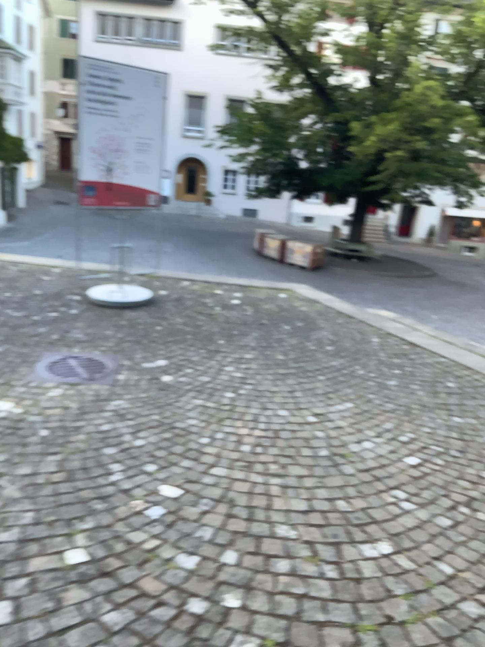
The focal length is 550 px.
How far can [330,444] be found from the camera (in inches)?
118

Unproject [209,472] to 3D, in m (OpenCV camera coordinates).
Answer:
(-0.15, 0.74, 2.59)

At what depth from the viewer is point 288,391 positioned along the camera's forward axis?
373cm

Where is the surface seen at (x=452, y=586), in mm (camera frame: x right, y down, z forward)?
(762, 976, 1975)

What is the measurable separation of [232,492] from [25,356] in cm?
225

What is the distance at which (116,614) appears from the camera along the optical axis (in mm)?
1676

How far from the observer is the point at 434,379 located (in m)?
4.22

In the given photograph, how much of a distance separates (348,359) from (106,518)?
2.79 m

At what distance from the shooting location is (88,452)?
2.69 meters

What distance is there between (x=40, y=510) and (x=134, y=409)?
1.13 metres

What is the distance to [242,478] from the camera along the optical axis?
2.57 m

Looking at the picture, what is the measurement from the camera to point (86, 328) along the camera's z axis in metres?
4.71

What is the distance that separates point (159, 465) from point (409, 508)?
1169 millimetres

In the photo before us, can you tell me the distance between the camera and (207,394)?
3.58 m

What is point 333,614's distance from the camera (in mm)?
1766

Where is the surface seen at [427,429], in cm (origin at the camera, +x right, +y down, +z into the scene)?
(112, 68, 330)

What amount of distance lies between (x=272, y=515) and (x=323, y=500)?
0.28 metres

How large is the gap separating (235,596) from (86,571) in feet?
1.68
